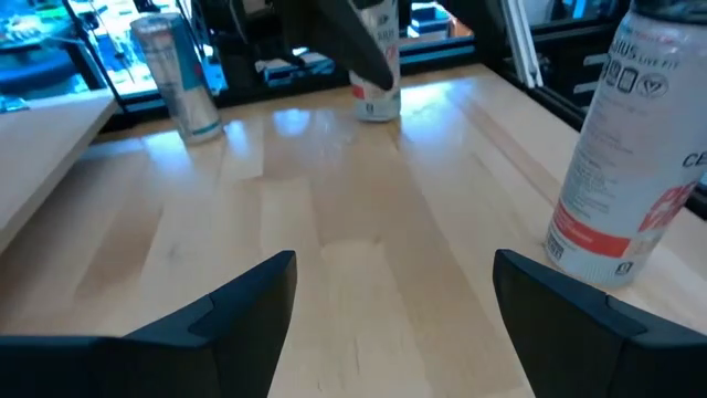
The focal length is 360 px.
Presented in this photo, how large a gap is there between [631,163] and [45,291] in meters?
0.390

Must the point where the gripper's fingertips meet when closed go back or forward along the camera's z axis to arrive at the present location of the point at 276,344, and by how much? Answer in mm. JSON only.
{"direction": "back", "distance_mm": 20}

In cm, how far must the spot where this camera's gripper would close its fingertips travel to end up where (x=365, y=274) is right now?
14.6

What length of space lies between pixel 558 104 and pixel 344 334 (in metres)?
0.358

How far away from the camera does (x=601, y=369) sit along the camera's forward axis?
2.48 inches

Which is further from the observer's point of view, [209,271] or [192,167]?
[192,167]

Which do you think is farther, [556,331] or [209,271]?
[209,271]

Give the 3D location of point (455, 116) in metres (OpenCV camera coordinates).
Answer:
(0.115, -0.100, 0.416)

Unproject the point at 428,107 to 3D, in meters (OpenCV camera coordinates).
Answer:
(0.088, -0.116, 0.438)

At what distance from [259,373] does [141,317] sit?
20.8 centimetres

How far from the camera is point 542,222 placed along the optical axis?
0.273 meters

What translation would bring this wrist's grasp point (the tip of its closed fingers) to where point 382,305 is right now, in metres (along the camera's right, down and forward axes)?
(0.007, 0.047, 0.121)

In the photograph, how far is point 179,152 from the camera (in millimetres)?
414

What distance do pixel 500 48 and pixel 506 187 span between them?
1.003 ft

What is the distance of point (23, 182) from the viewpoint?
309 millimetres

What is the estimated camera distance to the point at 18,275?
11.16 inches

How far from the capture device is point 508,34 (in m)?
0.468

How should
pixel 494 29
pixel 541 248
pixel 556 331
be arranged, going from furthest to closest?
pixel 541 248 > pixel 494 29 > pixel 556 331

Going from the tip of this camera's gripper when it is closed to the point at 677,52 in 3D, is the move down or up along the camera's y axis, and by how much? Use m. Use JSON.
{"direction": "up", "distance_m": 0.078}

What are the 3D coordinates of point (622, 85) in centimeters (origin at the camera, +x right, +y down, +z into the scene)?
(11.9, -5.2, 15.8)

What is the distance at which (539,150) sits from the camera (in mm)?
347

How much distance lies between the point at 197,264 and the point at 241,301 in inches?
8.95

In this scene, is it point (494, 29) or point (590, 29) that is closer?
point (494, 29)

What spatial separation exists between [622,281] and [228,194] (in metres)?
0.317

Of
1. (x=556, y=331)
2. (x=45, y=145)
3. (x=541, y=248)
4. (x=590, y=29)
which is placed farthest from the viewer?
(x=590, y=29)

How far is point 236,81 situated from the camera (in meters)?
0.492

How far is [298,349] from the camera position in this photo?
21.4 centimetres
